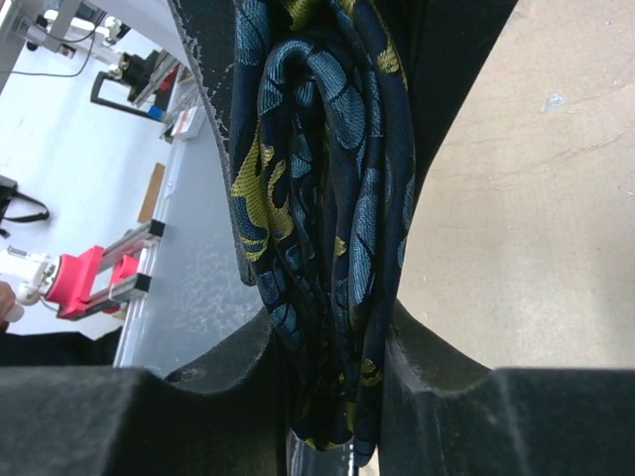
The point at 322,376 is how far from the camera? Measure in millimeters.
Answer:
111
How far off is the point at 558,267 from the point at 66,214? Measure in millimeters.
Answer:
2539
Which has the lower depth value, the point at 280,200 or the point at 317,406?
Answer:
point at 280,200
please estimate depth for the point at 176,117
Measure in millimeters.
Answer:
1028
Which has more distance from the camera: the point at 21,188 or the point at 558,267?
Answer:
point at 21,188
